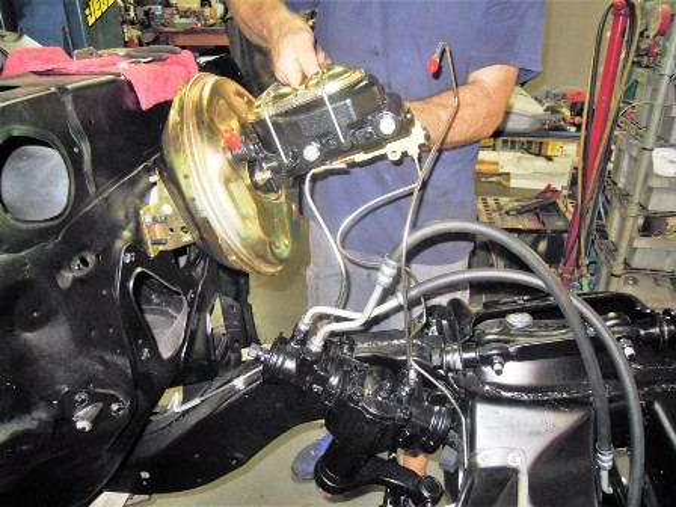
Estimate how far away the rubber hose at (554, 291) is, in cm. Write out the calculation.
Edge pixels: (411, 233), (610, 446)
Real size ≈ 40.4 cm
Apparent size = √((610 - 411)² + (446 - 233)²) = 291 px
Focal length ≈ 550 px
Depth = focal length × real size / apparent size = 550 × 40.4 / 291 = 76.4 cm
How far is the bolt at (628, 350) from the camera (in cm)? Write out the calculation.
Edge pixels: (622, 338), (633, 358)
Real size ≈ 3.2 cm
Apparent size = √((633 - 622)² + (358 - 338)²) = 23 px
Depth = focal length × real size / apparent size = 550 × 3.2 / 23 = 76.5 cm
